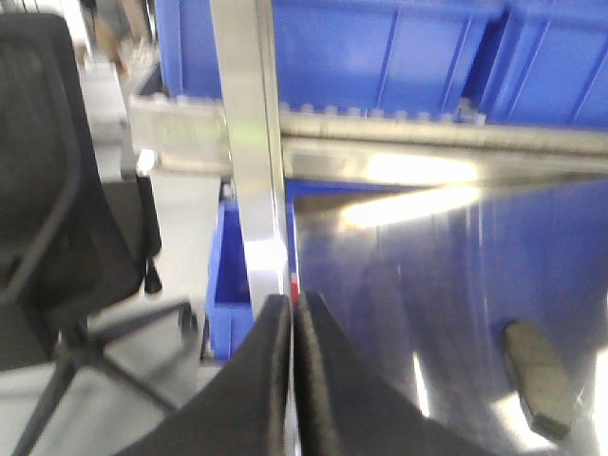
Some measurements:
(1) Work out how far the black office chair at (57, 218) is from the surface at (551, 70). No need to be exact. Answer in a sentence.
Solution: In the real scene, the black office chair at (57, 218) and the surface at (551, 70) are separated by 80 cm, point to point.
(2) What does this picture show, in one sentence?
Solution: It shows a robot gripper's view of a glossy work surface with a metal frame, a dark elongated object, blue bins and a black office chair nearby.
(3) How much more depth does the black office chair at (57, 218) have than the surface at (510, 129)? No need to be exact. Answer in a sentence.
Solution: From the viewpoint, the black office chair at (57, 218) is farther than the surface at (510, 129) by approximately 16 cm.
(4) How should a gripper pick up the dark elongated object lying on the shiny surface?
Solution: Grasp it across its narrow sides.
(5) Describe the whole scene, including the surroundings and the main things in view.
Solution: A shiny dark surface edged by a metal frame reflects bright light, and a dark grey elongated object with rounded ends rests on it. A black office chair stands on the pale floor to the left, and blue bins are visible in the background. Dark gripper parts reach into the view from the bottom.
